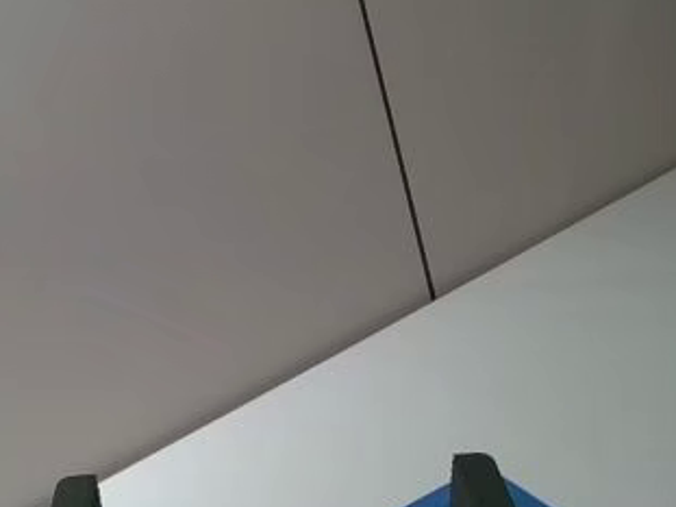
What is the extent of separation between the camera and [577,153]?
729mm

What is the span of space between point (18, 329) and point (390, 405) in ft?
0.765

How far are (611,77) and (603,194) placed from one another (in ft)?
0.323

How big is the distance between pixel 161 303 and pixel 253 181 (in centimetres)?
10.1

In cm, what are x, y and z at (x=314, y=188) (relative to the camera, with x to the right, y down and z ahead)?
(-1.8, -4.6, 59.7)

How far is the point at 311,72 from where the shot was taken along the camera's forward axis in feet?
1.896

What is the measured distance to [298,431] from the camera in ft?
1.774

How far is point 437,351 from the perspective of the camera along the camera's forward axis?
59.6 centimetres

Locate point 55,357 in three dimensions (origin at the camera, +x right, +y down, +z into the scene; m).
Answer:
(-0.173, 0.064, 0.511)

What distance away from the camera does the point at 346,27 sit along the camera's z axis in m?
0.586

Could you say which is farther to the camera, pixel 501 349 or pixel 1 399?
pixel 501 349

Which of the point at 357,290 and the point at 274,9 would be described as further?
the point at 357,290

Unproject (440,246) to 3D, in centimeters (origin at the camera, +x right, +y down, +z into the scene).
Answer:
(7.6, -0.6, 67.0)

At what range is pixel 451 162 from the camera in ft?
2.161

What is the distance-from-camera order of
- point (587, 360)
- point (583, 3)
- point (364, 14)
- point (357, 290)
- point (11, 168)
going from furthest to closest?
point (583, 3) > point (357, 290) > point (364, 14) > point (587, 360) > point (11, 168)

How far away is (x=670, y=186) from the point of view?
0.763 m

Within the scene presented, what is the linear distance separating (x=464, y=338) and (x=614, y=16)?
1.013 feet

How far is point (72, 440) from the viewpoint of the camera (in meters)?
0.527

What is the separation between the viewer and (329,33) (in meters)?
0.580

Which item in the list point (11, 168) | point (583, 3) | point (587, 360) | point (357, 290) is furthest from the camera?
point (583, 3)

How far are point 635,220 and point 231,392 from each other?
35.5cm

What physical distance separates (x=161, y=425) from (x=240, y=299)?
0.321 feet

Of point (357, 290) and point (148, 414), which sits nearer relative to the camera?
point (148, 414)
